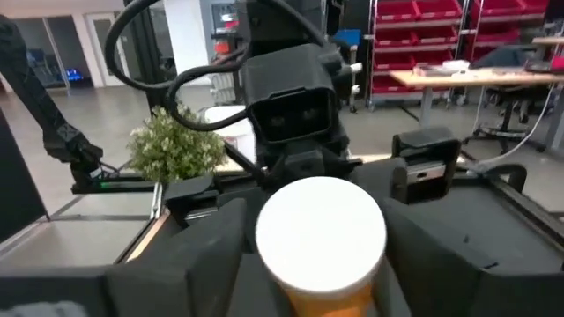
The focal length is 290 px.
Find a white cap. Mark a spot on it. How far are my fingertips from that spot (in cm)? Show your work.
Where the fingertips would meet: at (311, 208), depth ≈ 10.9 cm
White cap: at (322, 232), depth ≈ 8.9 cm
Ahead = object depth − fingertip depth = 8.9 − 10.9 = -2.0 cm
Right of the fingertips ≈ 0.1 cm
Down from the fingertips ≈ 0.4 cm
Distance = √(ahead² + right² + down²) = √((-2.0)² + 0.1² + 0.4²) = 2.0 cm
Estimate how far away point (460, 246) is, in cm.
6.7
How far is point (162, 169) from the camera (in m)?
0.519
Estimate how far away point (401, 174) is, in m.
0.159
